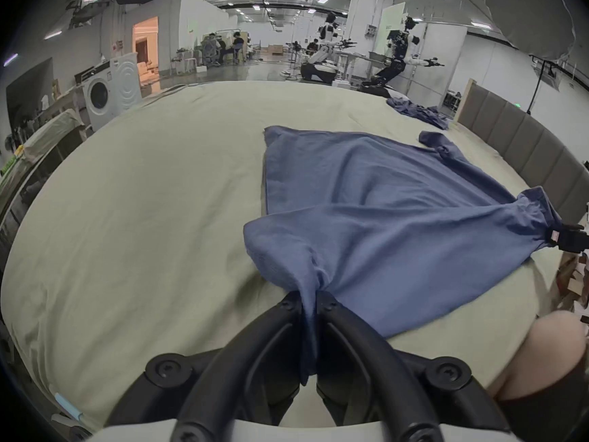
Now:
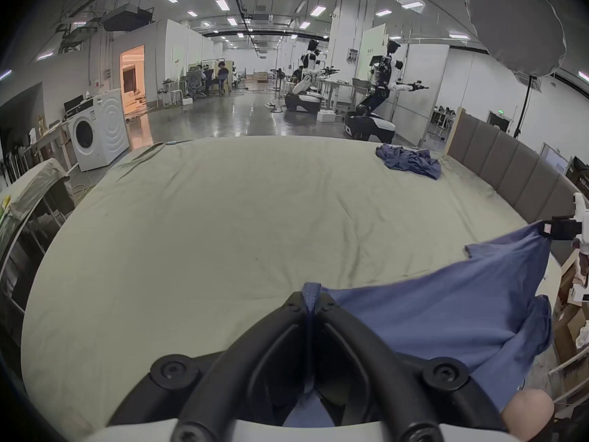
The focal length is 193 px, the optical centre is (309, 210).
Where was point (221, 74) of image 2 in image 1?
[236, 44]
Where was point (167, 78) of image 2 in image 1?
[181, 47]
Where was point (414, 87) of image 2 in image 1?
[429, 63]
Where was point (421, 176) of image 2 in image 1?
[428, 125]
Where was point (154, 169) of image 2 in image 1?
[179, 98]
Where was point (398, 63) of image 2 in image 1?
[415, 39]
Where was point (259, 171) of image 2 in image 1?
[279, 97]
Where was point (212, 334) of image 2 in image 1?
[226, 174]
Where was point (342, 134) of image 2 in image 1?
hidden
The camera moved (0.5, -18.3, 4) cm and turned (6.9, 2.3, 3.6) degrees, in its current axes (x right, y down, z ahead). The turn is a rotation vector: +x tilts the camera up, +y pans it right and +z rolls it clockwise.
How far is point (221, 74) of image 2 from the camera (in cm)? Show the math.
Match in image 1: (236, 44)
Lens distortion: too large to triangulate
Depth by eye ≈ 497.0 cm
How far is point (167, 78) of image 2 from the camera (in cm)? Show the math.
Match in image 1: (181, 47)
Lens distortion: too large to triangulate
Depth by eye ≈ 411.0 cm
